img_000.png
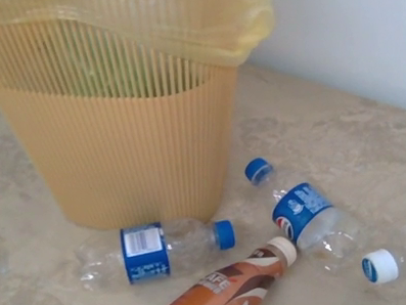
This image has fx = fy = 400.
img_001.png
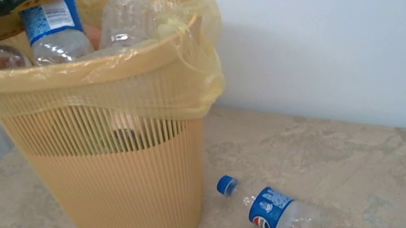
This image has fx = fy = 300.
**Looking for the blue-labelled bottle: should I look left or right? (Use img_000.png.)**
Right.

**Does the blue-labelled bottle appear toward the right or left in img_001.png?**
Right.

